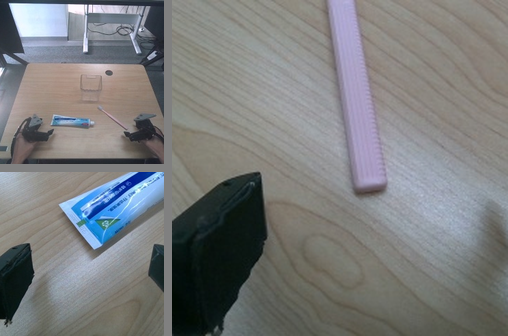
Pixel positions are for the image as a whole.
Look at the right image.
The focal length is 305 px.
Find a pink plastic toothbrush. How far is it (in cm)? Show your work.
Position in the image: (357, 98)
Endpoints: (341, 97), (370, 93)
Span in pixels = sqrt((370 - 341)^2 + (97 - 93)^2) = 29 px
Actual span: about 1.2 cm
Distance from the camera = focal length * actual span / span in pixels = 305 * 1.2 / 29 = 12.6 cm
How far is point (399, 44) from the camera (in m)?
0.137
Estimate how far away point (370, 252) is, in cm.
11.0
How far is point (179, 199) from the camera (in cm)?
11.6
